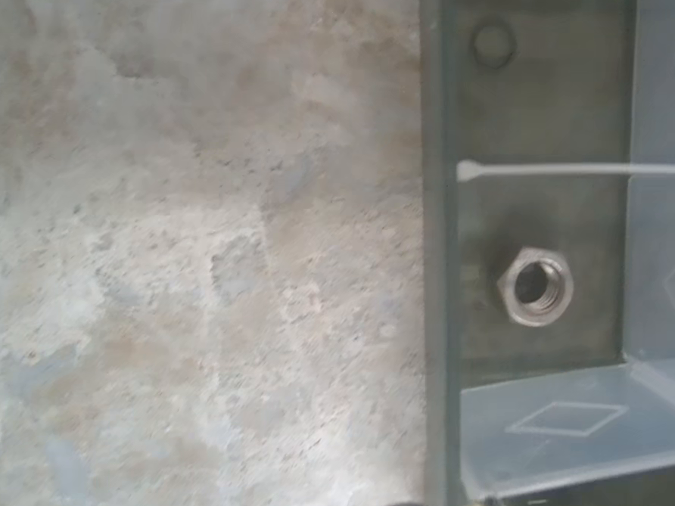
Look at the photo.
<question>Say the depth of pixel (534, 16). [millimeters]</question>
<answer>about 158 mm</answer>
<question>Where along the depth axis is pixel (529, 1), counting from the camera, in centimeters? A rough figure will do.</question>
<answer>about 16 cm</answer>
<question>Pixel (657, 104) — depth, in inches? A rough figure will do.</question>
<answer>about 6 in</answer>
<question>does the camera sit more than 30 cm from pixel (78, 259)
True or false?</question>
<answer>false</answer>
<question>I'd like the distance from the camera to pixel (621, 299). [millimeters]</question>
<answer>about 170 mm</answer>
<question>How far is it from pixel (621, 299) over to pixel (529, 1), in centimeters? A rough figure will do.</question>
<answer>about 10 cm</answer>
